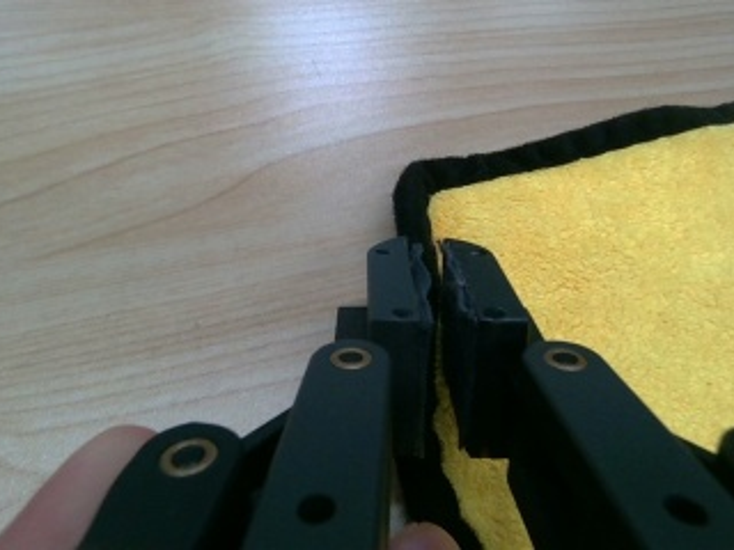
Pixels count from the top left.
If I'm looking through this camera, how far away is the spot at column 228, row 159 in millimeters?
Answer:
136 millimeters from the camera.
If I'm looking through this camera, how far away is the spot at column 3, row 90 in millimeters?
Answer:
143 millimeters from the camera.
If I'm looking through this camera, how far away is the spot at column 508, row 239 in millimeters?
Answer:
130 millimeters from the camera.
